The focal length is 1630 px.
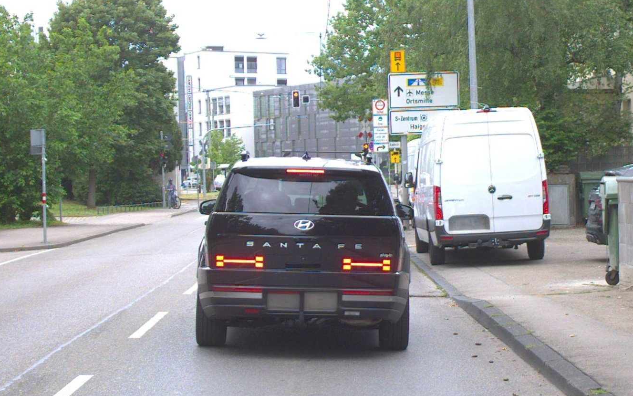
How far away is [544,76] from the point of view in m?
46.5

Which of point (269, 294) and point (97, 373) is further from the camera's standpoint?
point (269, 294)

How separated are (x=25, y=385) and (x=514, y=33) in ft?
104

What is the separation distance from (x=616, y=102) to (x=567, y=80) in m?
10.1

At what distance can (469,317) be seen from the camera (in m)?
18.5

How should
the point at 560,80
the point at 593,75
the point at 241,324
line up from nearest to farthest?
the point at 241,324, the point at 560,80, the point at 593,75

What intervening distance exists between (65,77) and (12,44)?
9681mm

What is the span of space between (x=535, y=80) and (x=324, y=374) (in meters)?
32.4

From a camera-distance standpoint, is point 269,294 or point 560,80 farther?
point 560,80

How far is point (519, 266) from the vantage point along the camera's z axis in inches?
1064

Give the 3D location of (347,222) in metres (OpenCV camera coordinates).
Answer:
(0.25, 0.19, 13.35)

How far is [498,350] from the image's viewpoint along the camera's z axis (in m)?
14.8

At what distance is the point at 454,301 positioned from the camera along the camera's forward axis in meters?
21.0

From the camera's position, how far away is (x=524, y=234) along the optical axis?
26999 mm

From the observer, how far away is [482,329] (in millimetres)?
17094

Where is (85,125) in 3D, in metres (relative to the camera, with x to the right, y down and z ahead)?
(-7.86, -2.46, 55.75)

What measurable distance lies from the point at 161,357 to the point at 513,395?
332 cm

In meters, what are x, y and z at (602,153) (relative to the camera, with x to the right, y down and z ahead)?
(7.59, -1.17, 43.37)

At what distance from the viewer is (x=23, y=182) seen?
182 ft

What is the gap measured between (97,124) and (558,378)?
47759 mm

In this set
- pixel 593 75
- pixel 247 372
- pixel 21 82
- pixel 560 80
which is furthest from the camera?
pixel 21 82

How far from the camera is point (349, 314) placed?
1336cm

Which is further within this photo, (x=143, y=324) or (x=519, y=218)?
(x=519, y=218)
